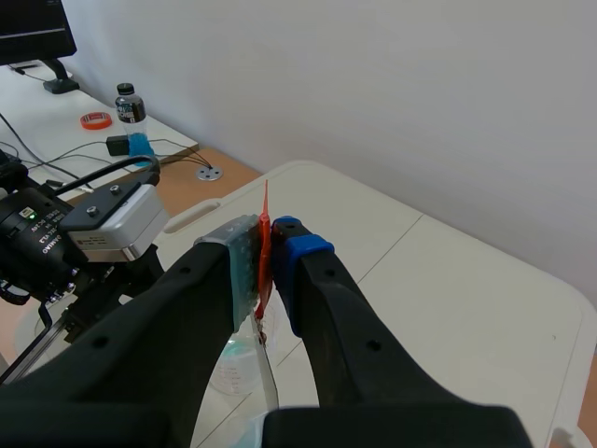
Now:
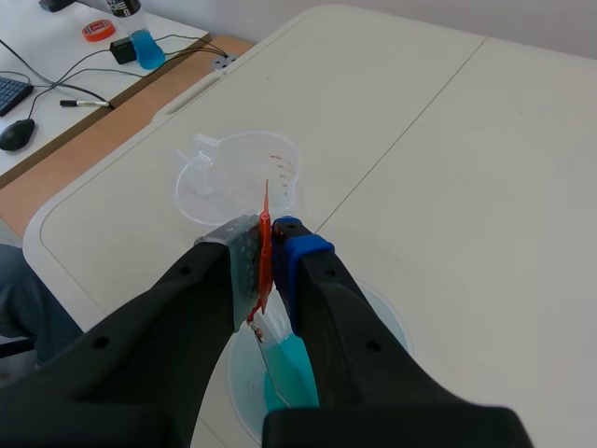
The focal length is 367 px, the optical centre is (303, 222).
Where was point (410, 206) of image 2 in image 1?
hidden
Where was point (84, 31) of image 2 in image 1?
[82, 119]
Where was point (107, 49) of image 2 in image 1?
[103, 142]
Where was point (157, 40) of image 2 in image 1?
[150, 141]
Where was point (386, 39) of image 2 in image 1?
[350, 200]
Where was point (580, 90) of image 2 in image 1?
[485, 268]
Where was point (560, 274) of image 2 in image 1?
hidden
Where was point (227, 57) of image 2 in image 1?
[211, 168]
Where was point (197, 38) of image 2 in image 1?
[186, 147]
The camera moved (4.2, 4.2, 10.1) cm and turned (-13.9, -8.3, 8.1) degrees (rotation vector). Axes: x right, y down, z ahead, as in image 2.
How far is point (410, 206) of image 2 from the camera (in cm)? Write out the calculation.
In image 1: hidden, so can't triangulate
Depth ≈ 33.2 cm
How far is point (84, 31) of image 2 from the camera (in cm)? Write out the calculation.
In image 1: (82, 119)
Lens distortion: small
With the camera's turn undone = (82, 119) rotated by (13.9, 8.3, -8.1) degrees = (115, 57)
Disparity in x = 115 - 84 = 31 px
Pixels from centre = 115 - 303 = -188 px
Depth = (focal length · move right - pixels from centre · move ahead) / disparity = (367 · 4.2 - (-188) · 10.1) / 31 = (1541.4 - (-1898.8)) / 31 = 3440.2 / 31 = 111.0 cm
